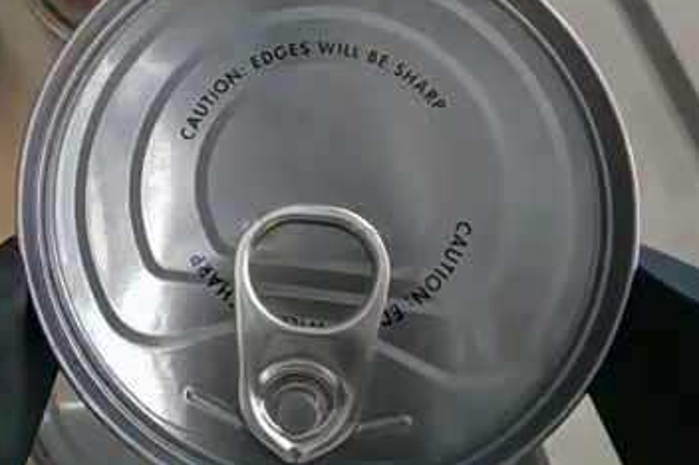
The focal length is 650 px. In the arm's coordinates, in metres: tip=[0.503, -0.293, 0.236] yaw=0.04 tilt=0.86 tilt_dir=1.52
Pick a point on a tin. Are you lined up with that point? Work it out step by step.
Tin: at (326, 219)
Where the gripper would land, going straight down: (328, 258)
Error right in the picture ≈ -0.003 m
Error up in the picture ≈ -0.001 m
Picture right, in the arm's axes = (cos(yaw), sin(yaw)) = (cos(0.04), sin(0.04)) = (0.999, 0.040)
Picture up, in the arm's axes = (-sin(yaw), cos(yaw)) = (-0.040, 0.999)
Move = error right * picture right + error up * picture up = -0.003 * (0.999, 0.040) + (-0.001) * (-0.040, 0.999) = (-0.003, -0.001) m
Target = tip + move = (0.503, -0.293) + (-0.003, -0.001) = (0.500, -0.294) m
Distance to move = sqrt((-0.003)^2 + (-0.001)^2) = 0.003 m
Lined up (within 0.02 m)? 0.003 < 0.02, so yes
